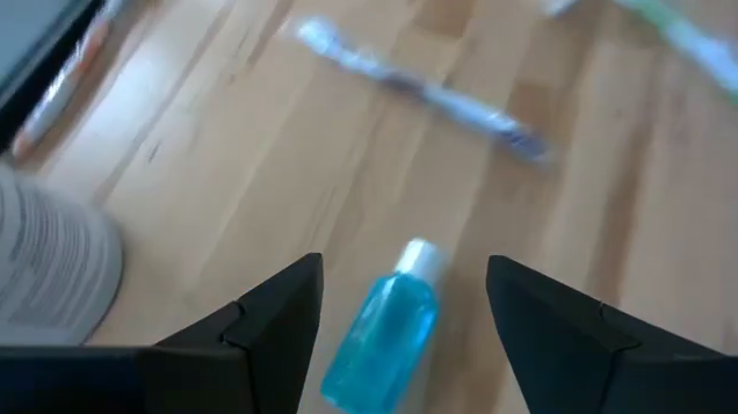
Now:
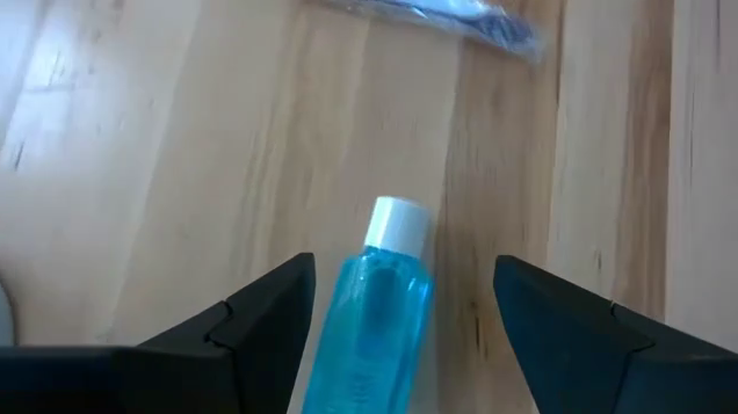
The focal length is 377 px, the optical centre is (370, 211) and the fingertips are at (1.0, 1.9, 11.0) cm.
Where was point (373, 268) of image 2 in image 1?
[394, 288]
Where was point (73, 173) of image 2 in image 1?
[189, 174]
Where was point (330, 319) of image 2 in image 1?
[355, 325]
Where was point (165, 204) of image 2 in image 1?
[250, 214]
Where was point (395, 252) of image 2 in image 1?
[414, 277]
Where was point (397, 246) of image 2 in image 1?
[416, 274]
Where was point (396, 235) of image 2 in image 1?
[417, 267]
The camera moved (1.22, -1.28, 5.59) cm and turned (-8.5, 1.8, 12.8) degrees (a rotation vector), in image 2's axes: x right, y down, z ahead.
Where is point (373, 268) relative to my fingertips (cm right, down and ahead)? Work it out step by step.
Match in image 1: (394, 288)
Lens distortion: small
With the camera's turn undone = (394, 288) rotated by (8.5, -1.8, -12.8) degrees = (392, 226)
Disparity in y = 226 − 268 = -42 px
Pixels from centre = 226 − 211 = 15 px
Depth = (focal length × move down − pixels from centre × move ahead) / disparity = (377 × (-1.28) − 15 × 5.59) / (-42) = (-482.56 − 83.85) / (-42) = -566.41 / (-42) = 13.5 cm
Right of the camera = (x − centre x) × depth / focal length = (373 − 370) × 13.5 / 377 = 0.1 cm
Down from the camera = (y − centre y) × depth / focal length = (268 − 211) × 13.5 / 377 = 2.0 cm
Offset = (right, down, depth) − fingertips = (0.1, 2.0, 13.5) − (1.0, 1.9, 11.0) = (-0.9, 0.1, 2.5) cm
Is that point where the fingertips would close? no
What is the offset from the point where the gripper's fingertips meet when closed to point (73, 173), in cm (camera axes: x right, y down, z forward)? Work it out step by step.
Match in image 1: (189, 174)
Lens distortion: small
With the camera's turn undone = (189, 174) rotated by (8.5, -1.8, -12.8) degrees = (161, 160)
Disparity in x = 161 − 73 = 88 px
Pixels from centre = 161 − 370 = -209 px
Depth = (focal length × move right − pixels from centre × move ahead) / disparity = (377 × 1.22 − (-209) × 5.59) / 88 = (459.94 − (-1168.31)) / 88 = 1628.25 / 88 = 18.5 cm
Right of the camera ≈ -14.8 cm
Down from the camera ≈ -1.9 cm
Offset = (right, down, depth) − fingertips = (-14.8, -1.9, 18.5) − (1.0, 1.9, 11.0) = (-15.8, -3.8, 7.5) cm
Is that point where the fingertips would close? no
